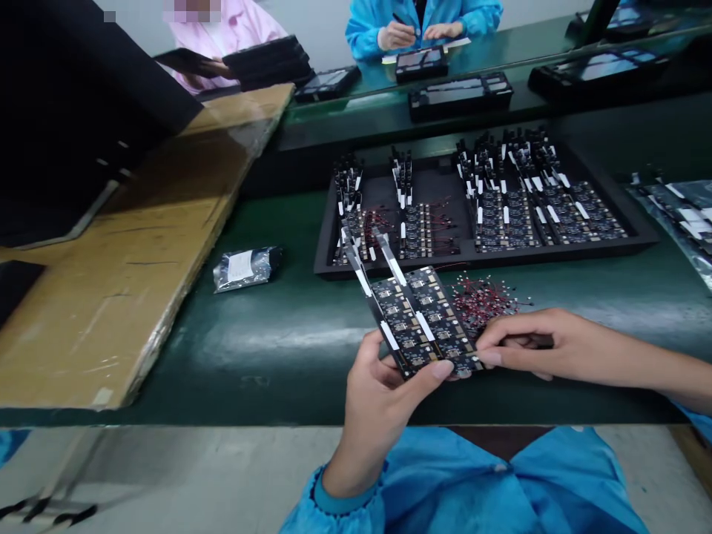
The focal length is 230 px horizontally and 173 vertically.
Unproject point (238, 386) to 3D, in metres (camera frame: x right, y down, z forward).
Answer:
(-0.145, 0.206, 0.341)

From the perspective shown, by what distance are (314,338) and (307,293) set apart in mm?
90

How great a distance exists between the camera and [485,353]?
187 millimetres

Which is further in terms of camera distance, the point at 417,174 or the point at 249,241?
the point at 249,241

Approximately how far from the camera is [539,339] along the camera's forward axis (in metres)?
0.191

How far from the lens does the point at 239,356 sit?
1.198 ft

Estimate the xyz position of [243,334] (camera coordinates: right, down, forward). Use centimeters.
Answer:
(-15.5, 13.0, 38.0)

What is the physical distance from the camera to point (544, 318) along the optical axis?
0.165 m

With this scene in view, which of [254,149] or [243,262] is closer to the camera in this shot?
[243,262]

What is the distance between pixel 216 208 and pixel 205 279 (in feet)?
0.672

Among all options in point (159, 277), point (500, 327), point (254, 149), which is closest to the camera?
point (500, 327)

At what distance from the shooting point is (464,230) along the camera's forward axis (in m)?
0.316

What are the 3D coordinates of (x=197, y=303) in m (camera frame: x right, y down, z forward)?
(-0.253, 0.081, 0.453)

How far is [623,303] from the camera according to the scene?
0.210m

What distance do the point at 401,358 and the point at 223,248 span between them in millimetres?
435

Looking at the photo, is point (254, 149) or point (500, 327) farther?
point (254, 149)

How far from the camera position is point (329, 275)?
351 mm

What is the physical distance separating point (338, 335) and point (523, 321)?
0.228 meters

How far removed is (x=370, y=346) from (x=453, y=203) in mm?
304

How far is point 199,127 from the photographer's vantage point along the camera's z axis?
806 millimetres

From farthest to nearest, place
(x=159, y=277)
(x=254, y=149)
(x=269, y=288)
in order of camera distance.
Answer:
(x=254, y=149) > (x=159, y=277) > (x=269, y=288)

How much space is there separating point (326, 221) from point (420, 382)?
1.051ft

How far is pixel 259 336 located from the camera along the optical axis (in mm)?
368
